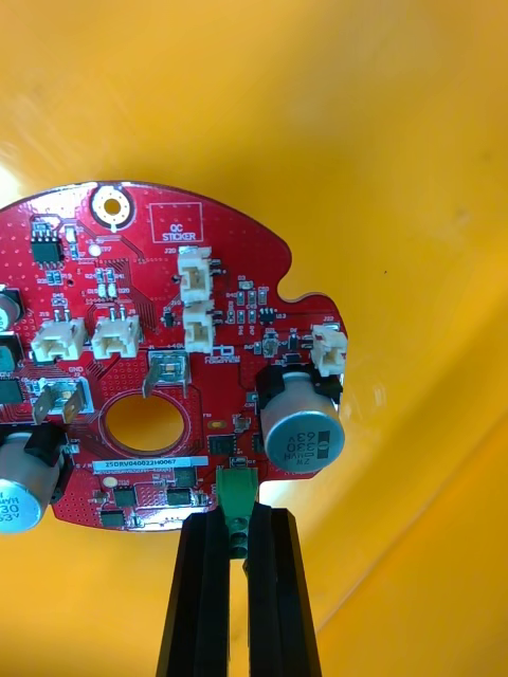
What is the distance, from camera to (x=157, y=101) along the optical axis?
0.101 metres

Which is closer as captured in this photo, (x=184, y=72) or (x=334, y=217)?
(x=184, y=72)

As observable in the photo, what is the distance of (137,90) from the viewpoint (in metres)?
0.100

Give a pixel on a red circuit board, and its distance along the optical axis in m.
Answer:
(159, 360), 0.098 m

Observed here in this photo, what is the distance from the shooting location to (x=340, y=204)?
0.122 metres

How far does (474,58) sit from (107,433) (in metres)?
0.145

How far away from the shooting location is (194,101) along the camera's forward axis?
0.340ft

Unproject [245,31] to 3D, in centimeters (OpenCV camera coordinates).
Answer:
(0.0, -7.3, 10.1)

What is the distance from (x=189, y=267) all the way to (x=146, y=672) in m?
0.170

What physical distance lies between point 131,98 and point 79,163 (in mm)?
20

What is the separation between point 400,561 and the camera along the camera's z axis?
0.565 ft

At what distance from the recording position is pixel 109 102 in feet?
0.325

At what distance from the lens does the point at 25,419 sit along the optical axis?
100mm

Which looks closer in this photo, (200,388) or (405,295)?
(200,388)

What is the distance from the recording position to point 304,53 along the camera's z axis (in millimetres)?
106

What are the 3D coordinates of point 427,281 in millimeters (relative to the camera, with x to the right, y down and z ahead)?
(61, -15, 138)

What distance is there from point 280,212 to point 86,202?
56 millimetres

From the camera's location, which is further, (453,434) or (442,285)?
(453,434)
